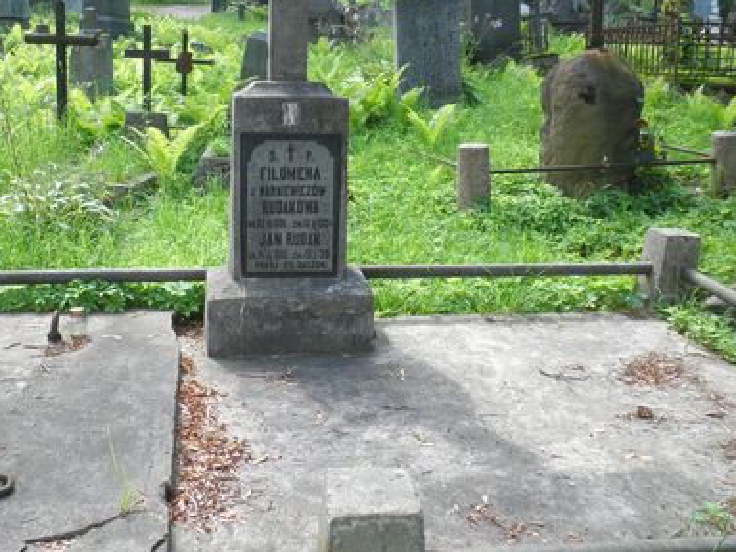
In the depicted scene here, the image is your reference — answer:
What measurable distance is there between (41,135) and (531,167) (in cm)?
500

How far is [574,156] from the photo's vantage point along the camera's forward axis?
28.5 ft

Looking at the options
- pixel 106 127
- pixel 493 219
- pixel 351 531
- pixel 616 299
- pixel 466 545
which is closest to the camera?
pixel 351 531

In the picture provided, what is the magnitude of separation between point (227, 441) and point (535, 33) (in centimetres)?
1585

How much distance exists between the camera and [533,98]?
13.3 m

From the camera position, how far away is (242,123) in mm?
4903

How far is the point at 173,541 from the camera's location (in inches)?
127

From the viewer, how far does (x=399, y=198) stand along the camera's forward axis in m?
8.36

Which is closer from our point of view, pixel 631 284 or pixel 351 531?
pixel 351 531

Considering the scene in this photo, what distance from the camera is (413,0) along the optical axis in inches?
486

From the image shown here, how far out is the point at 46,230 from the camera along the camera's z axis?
670 cm

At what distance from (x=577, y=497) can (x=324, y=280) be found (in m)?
2.04

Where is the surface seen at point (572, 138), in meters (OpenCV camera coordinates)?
(1.91, -1.29, 8.68)

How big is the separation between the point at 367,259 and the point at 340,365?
1.73 m

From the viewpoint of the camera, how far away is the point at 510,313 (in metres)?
5.85

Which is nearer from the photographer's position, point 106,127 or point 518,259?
point 518,259

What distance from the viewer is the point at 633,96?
28.3ft

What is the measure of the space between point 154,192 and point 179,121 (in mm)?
2382

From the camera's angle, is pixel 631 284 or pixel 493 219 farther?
pixel 493 219

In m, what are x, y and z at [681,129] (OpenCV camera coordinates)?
(4.04, -1.90, 12.06)

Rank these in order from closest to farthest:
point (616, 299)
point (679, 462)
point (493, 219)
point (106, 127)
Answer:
point (679, 462), point (616, 299), point (493, 219), point (106, 127)

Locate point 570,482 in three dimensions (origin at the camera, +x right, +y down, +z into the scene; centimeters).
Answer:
(82, 83, 378)

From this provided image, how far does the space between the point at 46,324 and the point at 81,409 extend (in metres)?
1.24
